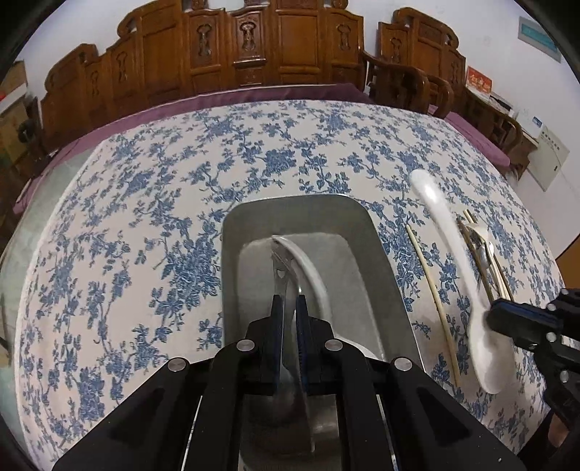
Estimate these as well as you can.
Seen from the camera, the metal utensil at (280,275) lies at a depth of 20.3 centimetres.
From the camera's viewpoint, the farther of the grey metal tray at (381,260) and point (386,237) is point (386,237).
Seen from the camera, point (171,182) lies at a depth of 28.5 centimetres.
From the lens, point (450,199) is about 28.4 centimetres away.
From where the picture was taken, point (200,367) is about 7.1 centimetres away.
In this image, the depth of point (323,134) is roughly 36.4 centimetres.
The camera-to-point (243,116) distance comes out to 40.8 centimetres.
